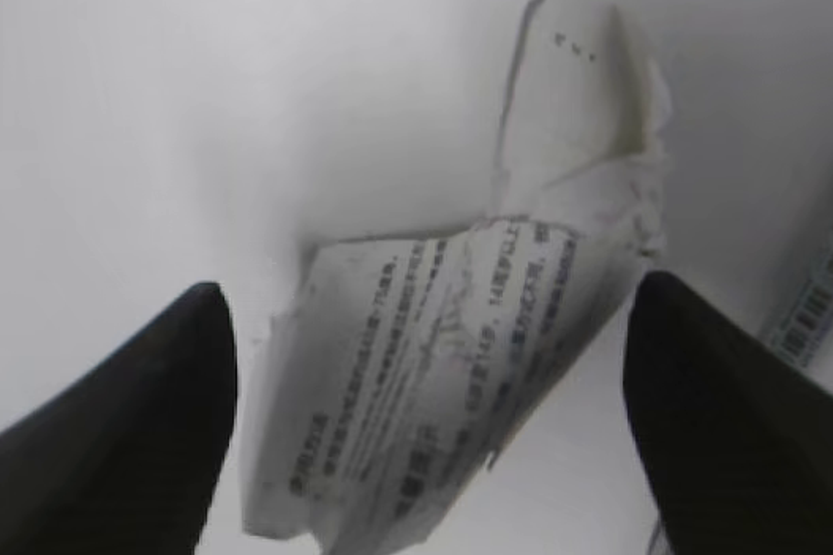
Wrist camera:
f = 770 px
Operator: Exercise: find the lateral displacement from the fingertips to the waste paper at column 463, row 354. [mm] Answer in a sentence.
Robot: It's 4mm to the right.
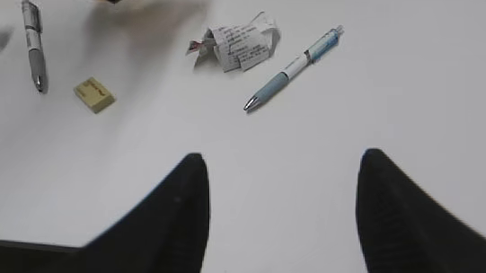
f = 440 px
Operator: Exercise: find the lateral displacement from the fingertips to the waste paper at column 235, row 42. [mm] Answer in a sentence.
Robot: It's 41mm to the left.
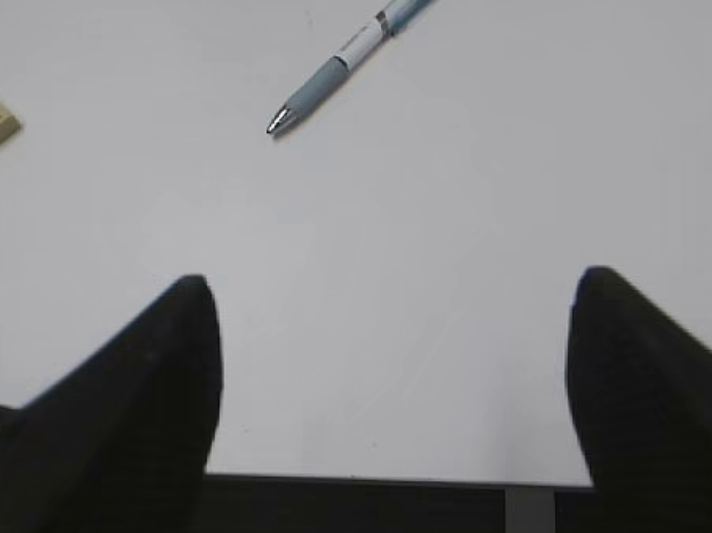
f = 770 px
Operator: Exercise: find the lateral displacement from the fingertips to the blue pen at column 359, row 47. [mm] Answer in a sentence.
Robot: It's 15mm to the left.
